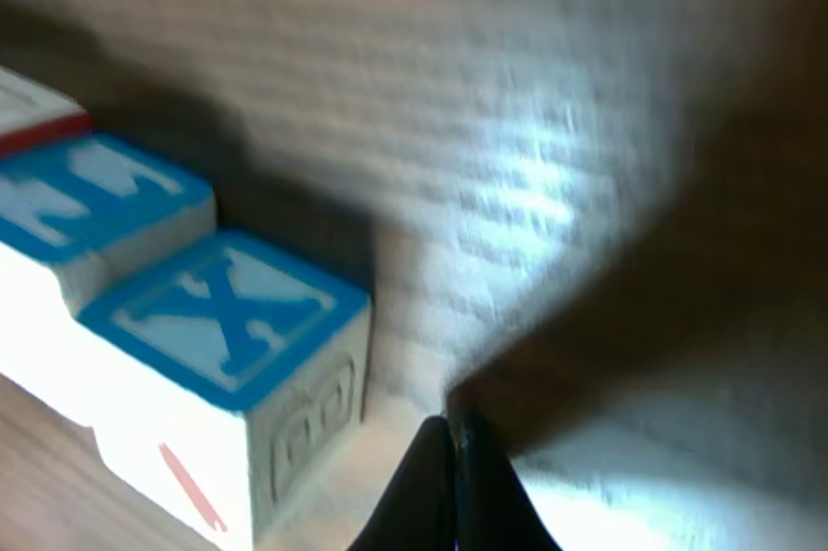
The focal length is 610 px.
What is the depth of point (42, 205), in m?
0.087
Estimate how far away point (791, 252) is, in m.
0.062
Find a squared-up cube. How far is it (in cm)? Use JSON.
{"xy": [241, 324], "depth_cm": 8.3}
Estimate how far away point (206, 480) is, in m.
0.082
